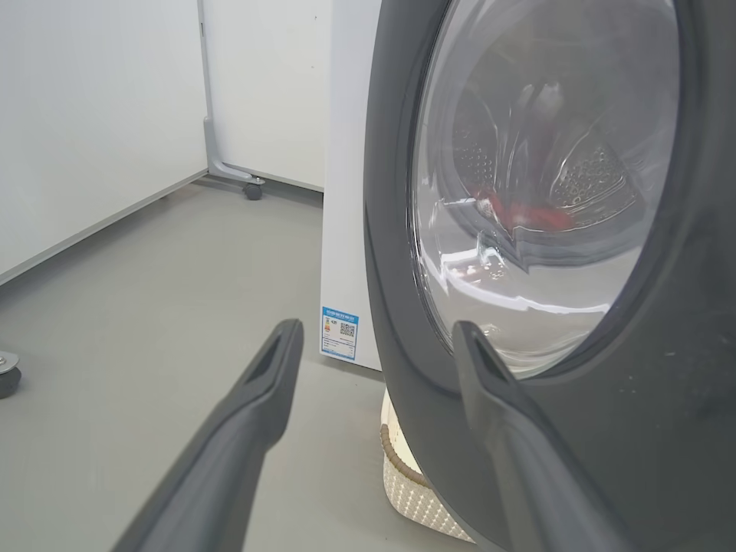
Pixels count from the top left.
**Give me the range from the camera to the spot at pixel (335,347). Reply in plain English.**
I'd say 63.3 centimetres.

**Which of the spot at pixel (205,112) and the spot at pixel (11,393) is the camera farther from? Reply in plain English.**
I'd go with the spot at pixel (205,112).

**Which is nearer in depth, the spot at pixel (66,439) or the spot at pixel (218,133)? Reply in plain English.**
It looks like the spot at pixel (66,439) is nearer.

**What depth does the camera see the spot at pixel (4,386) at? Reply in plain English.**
It's about 53.1 centimetres away.

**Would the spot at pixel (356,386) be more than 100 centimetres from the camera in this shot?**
no

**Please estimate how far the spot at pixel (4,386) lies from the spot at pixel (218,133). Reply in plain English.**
79.1 centimetres

